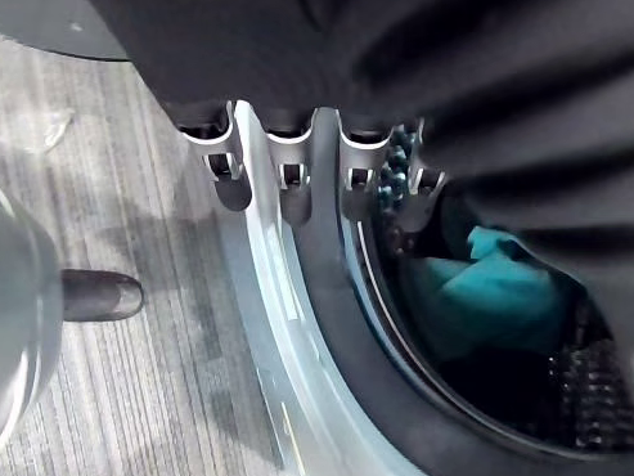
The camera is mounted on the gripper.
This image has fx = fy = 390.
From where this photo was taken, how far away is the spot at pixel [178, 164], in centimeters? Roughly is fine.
Maybe 57 centimeters.
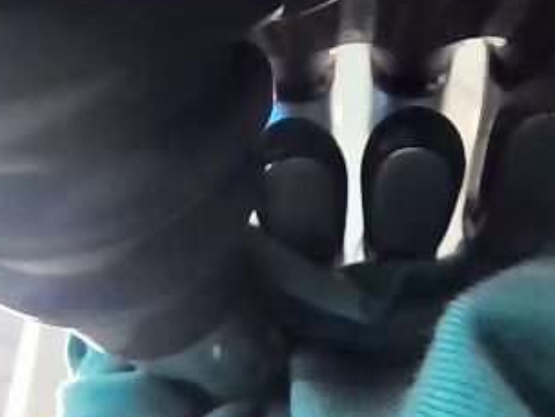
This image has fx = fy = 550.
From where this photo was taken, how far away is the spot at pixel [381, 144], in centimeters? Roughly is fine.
Maybe 10 centimeters.
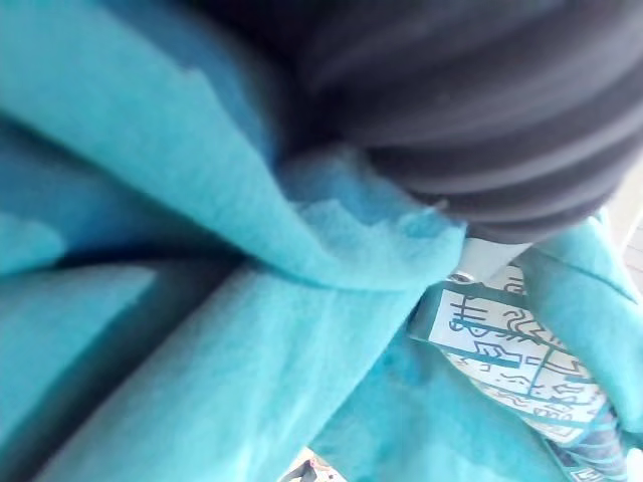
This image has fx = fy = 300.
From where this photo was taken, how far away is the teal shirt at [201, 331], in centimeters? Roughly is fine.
Maybe 6 centimeters.
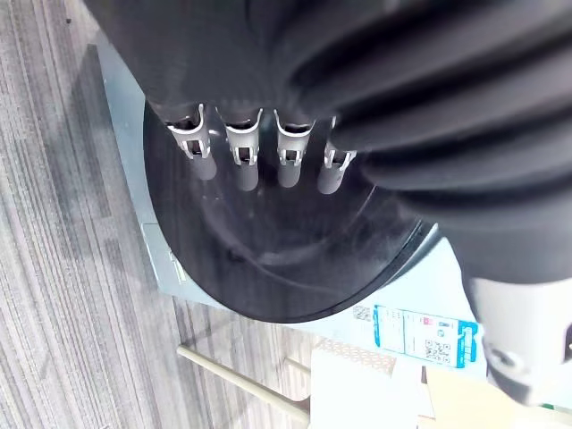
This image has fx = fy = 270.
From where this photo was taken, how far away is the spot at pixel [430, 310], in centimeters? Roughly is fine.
Maybe 29 centimeters.
